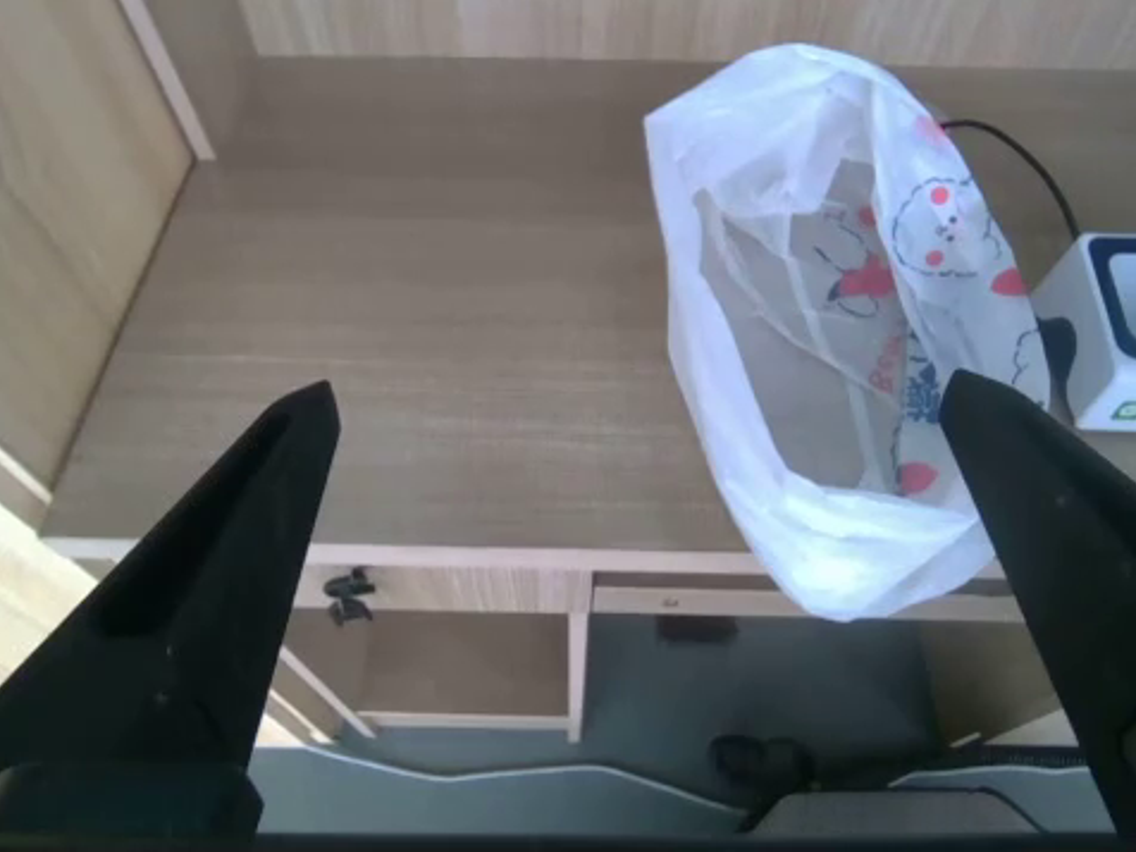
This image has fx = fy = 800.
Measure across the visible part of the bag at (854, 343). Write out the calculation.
Actual size ≈ 34.0 cm
Edge pixels: (748, 55), (945, 590)
Apparent size = √((945 - 748)² + (590 - 55)²) = 570 px
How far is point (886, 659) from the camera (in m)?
1.150
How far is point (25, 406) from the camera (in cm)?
45.3
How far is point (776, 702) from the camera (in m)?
1.114
